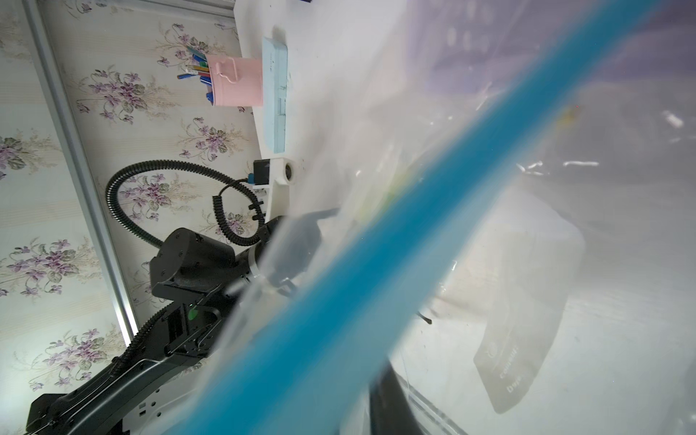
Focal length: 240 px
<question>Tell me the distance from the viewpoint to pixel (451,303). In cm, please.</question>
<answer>It's roughly 24.0 cm from the lens.</answer>
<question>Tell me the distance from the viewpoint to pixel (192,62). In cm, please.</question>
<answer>It's roughly 64.8 cm from the lens.</answer>
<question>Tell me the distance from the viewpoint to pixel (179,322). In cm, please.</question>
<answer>It's roughly 30.5 cm from the lens.</answer>
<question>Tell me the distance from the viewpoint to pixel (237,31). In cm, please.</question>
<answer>It's roughly 65.8 cm from the lens.</answer>
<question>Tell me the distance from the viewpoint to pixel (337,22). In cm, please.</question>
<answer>It's roughly 30.0 cm from the lens.</answer>
